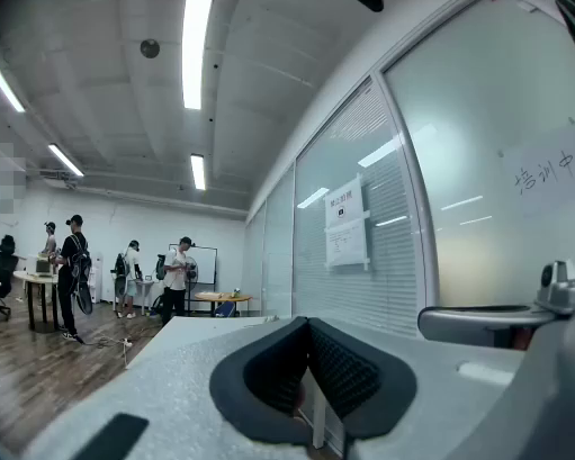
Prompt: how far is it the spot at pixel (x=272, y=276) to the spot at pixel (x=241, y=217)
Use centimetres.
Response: Around 334.8cm, point to point.

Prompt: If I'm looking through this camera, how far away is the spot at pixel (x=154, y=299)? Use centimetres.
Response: It's 363.7cm away.

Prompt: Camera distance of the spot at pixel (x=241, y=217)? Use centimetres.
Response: Roughly 498.2cm from the viewpoint.

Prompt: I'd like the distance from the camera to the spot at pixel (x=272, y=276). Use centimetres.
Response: Close to 198.5cm.

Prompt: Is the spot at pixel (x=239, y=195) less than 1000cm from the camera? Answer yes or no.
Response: yes

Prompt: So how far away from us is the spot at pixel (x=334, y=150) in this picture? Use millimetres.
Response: That's 1123mm.

